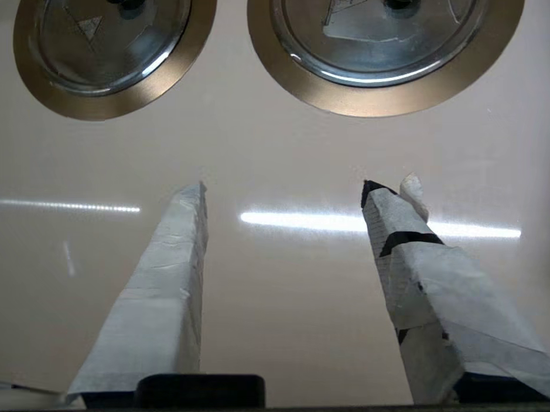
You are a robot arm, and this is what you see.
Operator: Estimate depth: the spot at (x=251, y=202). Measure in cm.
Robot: 44.2
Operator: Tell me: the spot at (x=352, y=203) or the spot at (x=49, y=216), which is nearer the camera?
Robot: spot at (x=352, y=203)
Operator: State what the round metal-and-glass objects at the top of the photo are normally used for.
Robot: Covering pots or pans
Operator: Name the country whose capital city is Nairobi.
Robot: Nairobi is the capital of Kenya.
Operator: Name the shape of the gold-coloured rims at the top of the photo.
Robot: They are circular, like rings.
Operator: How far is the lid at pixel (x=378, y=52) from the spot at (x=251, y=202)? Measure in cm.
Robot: 22.3
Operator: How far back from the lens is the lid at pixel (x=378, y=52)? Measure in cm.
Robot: 43.6
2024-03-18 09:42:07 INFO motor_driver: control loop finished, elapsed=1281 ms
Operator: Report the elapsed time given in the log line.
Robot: The elapsed time was 1281 ms.
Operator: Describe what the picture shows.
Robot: Two gripper fingers wrapped in pale tape reach over a shiny light-coloured surface towards two round glass lids with gold-coloured rims.
